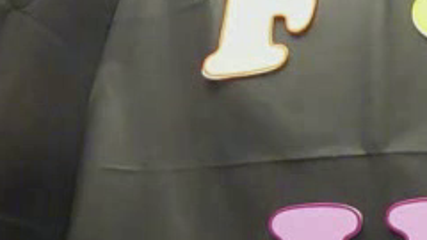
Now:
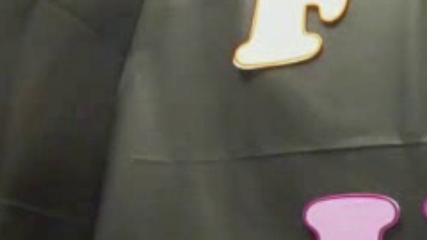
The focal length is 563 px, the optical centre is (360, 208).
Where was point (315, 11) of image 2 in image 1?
[282, 22]
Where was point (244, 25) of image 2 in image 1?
[213, 36]
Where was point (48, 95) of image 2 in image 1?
[21, 106]
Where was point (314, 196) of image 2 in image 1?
[279, 205]
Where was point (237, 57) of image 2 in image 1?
[205, 68]
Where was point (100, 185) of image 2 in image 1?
[72, 194]
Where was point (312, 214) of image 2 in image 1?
[277, 223]
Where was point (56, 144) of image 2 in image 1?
[28, 155]
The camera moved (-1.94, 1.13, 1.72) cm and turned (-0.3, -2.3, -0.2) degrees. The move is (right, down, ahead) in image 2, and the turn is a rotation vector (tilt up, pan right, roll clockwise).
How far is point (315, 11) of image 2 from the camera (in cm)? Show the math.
Match in image 1: (282, 22)
Lens distortion: too large to triangulate
Estimated depth ~ 95.2 cm
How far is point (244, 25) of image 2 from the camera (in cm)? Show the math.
Match in image 1: (213, 36)
Lens distortion: too large to triangulate
Estimated depth ~ 100.0 cm
